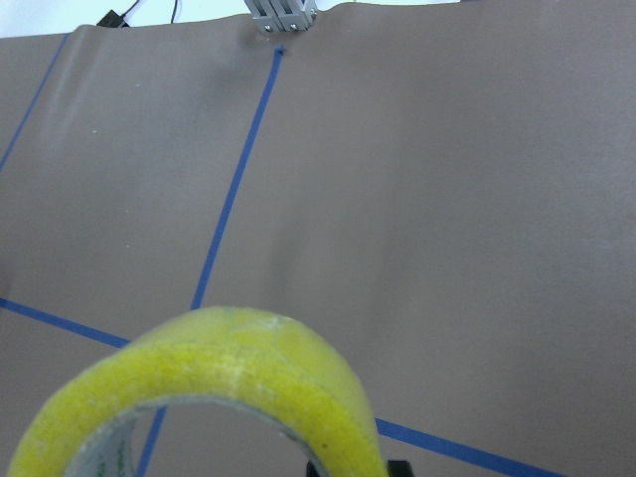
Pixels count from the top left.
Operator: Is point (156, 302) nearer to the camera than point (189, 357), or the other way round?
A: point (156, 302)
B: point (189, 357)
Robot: B
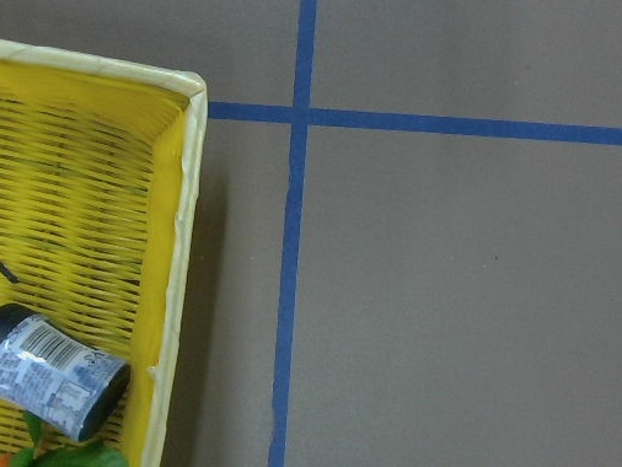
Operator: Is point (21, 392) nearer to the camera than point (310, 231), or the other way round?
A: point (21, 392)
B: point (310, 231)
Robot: A
